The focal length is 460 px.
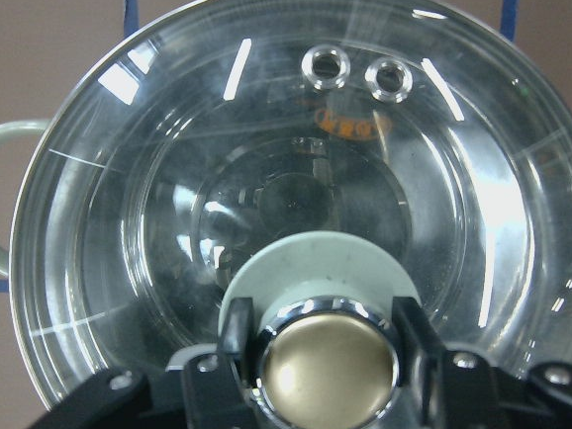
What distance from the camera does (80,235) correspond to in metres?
0.195

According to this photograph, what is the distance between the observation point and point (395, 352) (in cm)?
12.6

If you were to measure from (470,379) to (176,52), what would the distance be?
153mm

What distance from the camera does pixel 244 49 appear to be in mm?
188

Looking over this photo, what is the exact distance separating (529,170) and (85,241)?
18.6cm

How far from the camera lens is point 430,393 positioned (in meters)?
0.098

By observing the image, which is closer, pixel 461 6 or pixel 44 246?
pixel 44 246

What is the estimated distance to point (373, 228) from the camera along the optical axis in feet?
0.731

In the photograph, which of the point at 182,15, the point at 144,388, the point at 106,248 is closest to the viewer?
the point at 144,388

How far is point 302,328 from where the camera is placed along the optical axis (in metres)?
0.125

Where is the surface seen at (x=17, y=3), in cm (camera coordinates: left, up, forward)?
(16.9, 13.3, 29.2)

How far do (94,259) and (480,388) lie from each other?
0.162 meters

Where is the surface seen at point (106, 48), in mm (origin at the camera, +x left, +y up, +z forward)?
(115, 106, 298)

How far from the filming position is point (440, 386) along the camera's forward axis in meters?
0.100

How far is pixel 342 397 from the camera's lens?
5.05 inches

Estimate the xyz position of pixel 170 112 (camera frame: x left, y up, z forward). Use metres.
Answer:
(0.048, 0.043, 0.194)

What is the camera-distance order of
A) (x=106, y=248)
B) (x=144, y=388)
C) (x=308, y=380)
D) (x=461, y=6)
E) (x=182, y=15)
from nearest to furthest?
1. (x=144, y=388)
2. (x=308, y=380)
3. (x=182, y=15)
4. (x=106, y=248)
5. (x=461, y=6)

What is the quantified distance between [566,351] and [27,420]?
14.69 inches

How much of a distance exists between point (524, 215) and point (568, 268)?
27mm

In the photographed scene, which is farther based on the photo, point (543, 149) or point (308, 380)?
point (543, 149)

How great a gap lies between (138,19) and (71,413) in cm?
26.3

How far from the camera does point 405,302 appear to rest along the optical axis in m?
0.143

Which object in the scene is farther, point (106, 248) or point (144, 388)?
point (106, 248)
